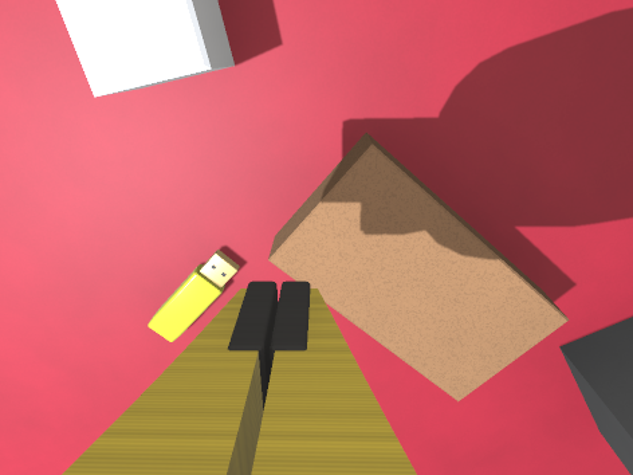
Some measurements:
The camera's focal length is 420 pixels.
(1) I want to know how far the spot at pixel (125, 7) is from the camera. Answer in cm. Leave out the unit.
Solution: 11.3
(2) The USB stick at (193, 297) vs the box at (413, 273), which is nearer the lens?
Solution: box
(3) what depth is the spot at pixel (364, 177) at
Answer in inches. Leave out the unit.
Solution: 5.6
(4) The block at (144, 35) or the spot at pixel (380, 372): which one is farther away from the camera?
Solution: spot at pixel (380, 372)
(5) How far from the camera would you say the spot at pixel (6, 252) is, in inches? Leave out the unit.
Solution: 7.3
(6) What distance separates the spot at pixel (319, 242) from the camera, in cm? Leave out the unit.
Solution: 15.3
